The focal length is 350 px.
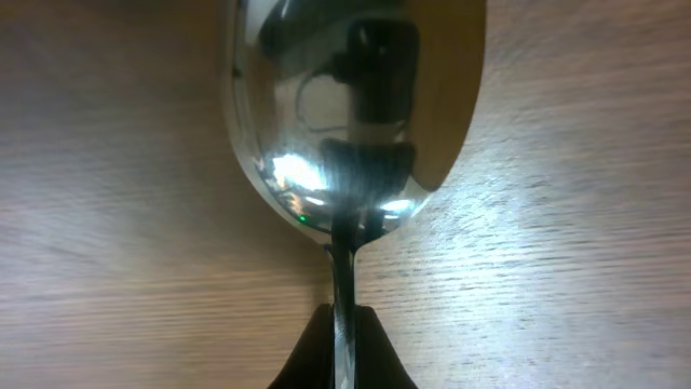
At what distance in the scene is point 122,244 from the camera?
0.326 feet

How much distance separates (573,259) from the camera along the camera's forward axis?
9.8 centimetres

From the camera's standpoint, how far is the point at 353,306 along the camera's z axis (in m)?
0.092

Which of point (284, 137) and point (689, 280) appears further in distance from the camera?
point (689, 280)

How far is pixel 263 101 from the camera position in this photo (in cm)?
7.2

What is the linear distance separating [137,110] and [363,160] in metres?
0.052

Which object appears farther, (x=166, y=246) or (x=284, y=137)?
(x=166, y=246)

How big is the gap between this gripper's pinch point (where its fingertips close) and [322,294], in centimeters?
1.4

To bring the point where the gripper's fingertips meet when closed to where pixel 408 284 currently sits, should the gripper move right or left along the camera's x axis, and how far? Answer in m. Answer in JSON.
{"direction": "right", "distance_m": 0.020}

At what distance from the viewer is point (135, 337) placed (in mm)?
121

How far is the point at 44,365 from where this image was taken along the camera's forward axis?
0.132 metres

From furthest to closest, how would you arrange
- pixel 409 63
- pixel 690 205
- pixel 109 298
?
pixel 109 298 → pixel 690 205 → pixel 409 63

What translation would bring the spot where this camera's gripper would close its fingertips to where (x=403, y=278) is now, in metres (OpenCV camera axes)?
(0.018, -0.010, 0.008)

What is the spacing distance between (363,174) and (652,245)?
84 mm

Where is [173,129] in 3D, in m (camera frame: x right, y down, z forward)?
(-0.039, -0.015, 0.081)

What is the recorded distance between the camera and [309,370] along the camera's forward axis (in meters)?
0.061

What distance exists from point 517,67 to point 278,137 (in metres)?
0.052

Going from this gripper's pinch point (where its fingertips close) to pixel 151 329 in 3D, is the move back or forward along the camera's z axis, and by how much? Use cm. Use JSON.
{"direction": "forward", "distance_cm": 2.4}

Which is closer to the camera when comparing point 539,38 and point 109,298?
point 539,38

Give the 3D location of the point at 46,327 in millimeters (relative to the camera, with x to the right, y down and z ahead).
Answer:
(-102, 47, 120)

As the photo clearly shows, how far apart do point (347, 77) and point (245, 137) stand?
0.085 ft

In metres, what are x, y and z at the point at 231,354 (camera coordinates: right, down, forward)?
(-0.040, 0.058, 0.125)

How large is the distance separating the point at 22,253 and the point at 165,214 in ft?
0.162

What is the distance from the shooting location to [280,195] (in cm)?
8.0

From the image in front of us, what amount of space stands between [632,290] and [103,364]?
0.182 metres

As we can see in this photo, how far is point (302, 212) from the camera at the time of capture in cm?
8.2

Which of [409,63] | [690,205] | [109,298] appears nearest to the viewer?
[409,63]
